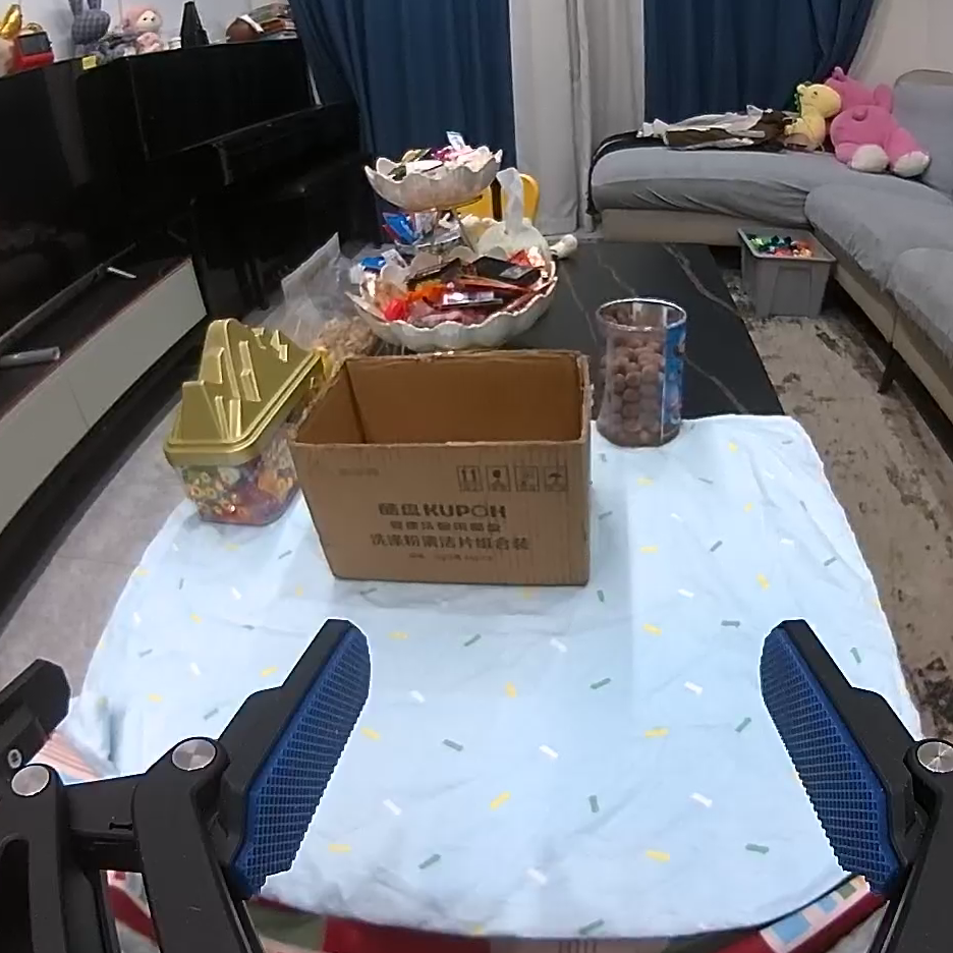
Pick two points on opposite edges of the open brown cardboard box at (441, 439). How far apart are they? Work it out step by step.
True size ≈ 21.2 cm
Edges: (441, 352), (441, 583)
Size in pixels = 583 − 352 = 231 px
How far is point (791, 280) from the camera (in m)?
1.85
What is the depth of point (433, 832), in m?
0.35
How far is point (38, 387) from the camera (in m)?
1.06
